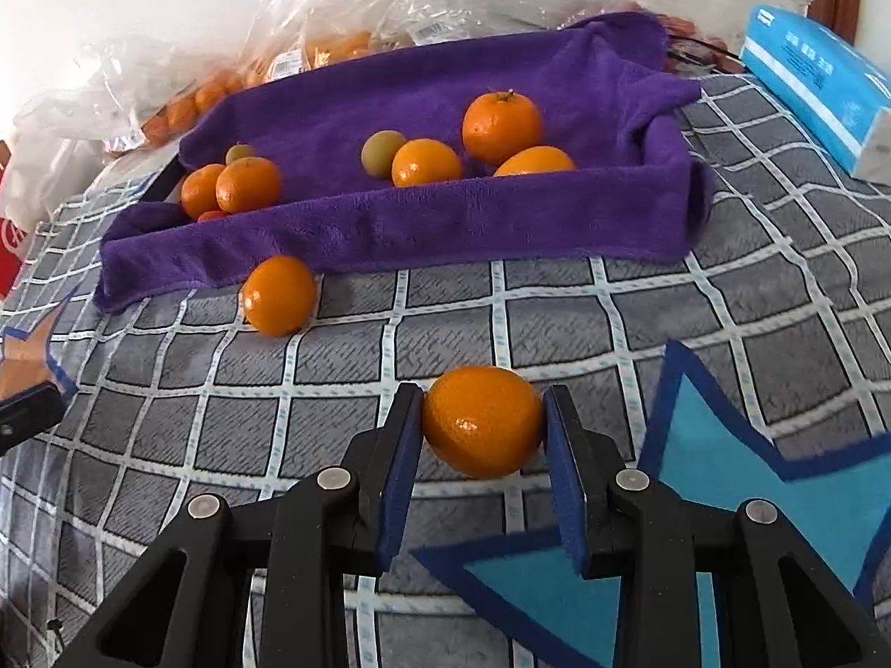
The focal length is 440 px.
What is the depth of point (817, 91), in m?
0.198
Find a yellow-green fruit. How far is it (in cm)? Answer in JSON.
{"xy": [378, 150], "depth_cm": 22.6}
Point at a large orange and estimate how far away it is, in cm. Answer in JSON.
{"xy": [500, 122], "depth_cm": 20.8}
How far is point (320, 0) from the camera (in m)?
0.353
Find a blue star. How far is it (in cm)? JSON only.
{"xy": [681, 441], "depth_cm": 12.3}
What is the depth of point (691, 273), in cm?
16.7
